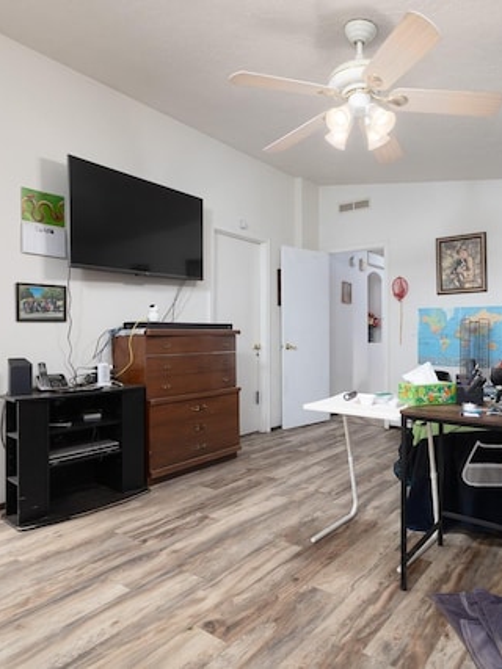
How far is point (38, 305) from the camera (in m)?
2.982
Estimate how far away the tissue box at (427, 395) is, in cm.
222.8
